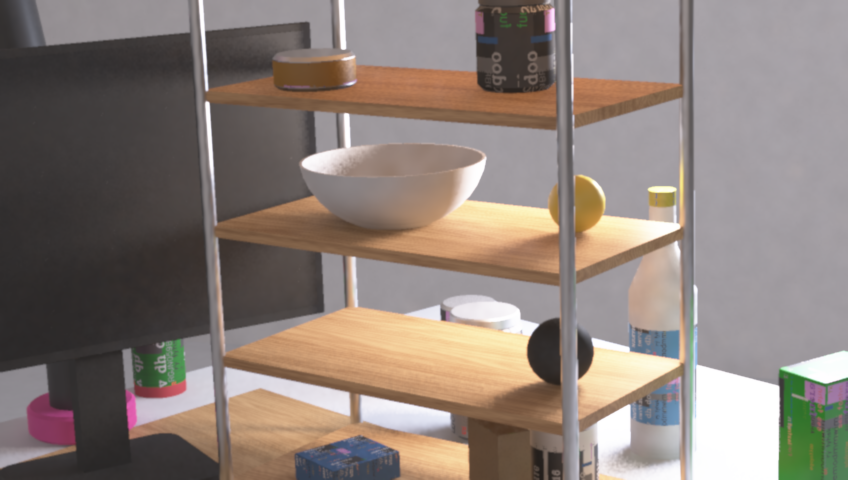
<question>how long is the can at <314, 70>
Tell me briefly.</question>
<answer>Maybe 8 centimetres.</answer>
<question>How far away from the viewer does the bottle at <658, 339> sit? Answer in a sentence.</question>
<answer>The bottle at <658, 339> sits about 187 centimetres away.</answer>
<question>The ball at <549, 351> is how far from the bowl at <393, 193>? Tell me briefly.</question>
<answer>Just about 22 centimetres.</answer>
